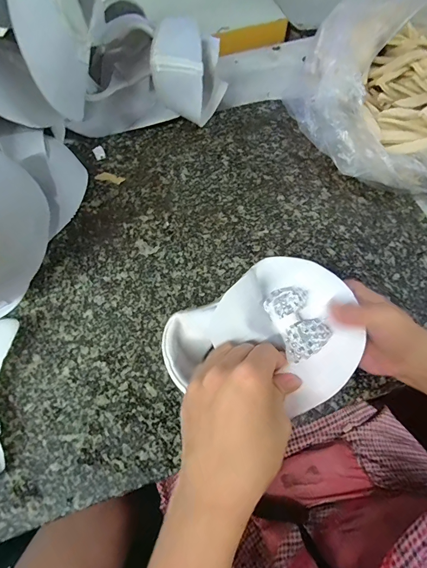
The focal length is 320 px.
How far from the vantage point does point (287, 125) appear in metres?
0.419

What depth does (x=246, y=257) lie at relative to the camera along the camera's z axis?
0.343 meters

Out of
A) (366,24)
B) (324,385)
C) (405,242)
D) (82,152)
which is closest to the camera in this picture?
(324,385)

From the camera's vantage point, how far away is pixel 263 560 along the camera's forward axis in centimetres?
35.2

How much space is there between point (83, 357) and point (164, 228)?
15.6cm

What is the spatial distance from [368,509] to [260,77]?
568 mm

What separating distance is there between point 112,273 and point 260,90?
0.358 meters

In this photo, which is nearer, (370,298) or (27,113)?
(370,298)

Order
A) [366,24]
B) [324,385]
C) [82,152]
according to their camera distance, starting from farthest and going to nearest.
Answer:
[82,152] → [366,24] → [324,385]

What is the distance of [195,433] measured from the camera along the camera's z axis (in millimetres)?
192

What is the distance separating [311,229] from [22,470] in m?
0.352

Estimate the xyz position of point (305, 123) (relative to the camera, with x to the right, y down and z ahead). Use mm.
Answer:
(109, -190, 385)

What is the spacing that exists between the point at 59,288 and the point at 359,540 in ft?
1.222

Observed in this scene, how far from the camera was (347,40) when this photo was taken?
0.302m

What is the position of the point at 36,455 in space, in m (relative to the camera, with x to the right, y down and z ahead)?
(-0.147, 0.142, 0.269)

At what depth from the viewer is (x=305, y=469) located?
0.360m

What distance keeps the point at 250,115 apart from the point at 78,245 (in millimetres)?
275

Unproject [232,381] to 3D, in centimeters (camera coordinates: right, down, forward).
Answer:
(1.1, 5.7, 18.8)

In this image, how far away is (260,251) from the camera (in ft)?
1.137

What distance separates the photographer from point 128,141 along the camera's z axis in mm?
402

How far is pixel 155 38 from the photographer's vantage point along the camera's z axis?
34.9cm

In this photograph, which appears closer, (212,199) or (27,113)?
(27,113)

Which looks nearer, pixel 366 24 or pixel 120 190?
pixel 366 24
